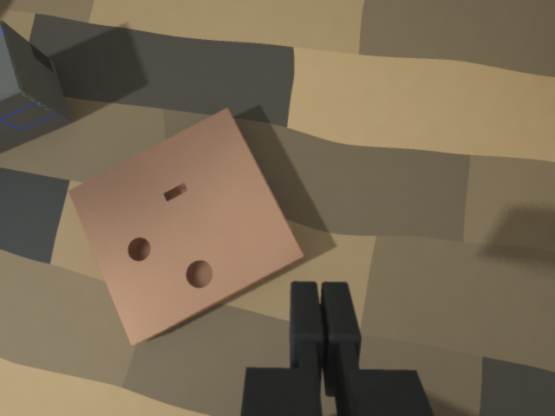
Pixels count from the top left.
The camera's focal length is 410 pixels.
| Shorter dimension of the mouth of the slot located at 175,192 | 0.4 cm |
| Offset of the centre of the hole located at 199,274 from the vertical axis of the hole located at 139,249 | 2.8 cm |
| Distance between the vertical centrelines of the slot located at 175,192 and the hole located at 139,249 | 2.8 cm |
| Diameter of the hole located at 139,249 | 1.0 cm |
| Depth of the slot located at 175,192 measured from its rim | 0.5 cm |
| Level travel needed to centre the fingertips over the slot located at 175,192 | 7.4 cm |
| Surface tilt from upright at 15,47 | 0 deg |
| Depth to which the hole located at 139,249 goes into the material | 0.9 cm |
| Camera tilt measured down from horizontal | 79 deg |
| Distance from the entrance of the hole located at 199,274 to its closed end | 0.8 cm |
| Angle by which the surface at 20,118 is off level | 90 deg |
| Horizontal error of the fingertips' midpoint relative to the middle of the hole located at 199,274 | 4.9 cm |
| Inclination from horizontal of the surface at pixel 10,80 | 0 deg |
